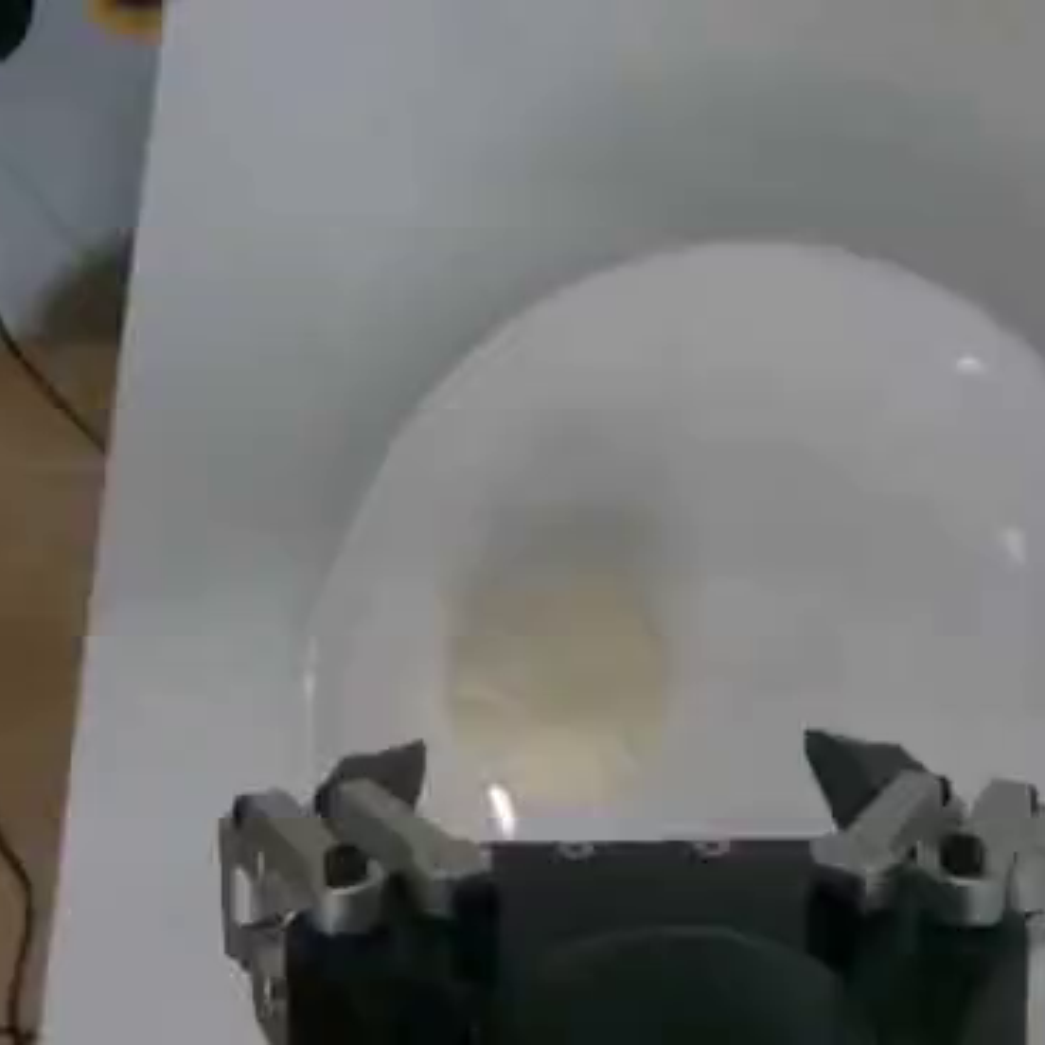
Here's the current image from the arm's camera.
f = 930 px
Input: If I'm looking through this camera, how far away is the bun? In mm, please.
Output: roughly 324 mm
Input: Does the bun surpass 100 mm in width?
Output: no
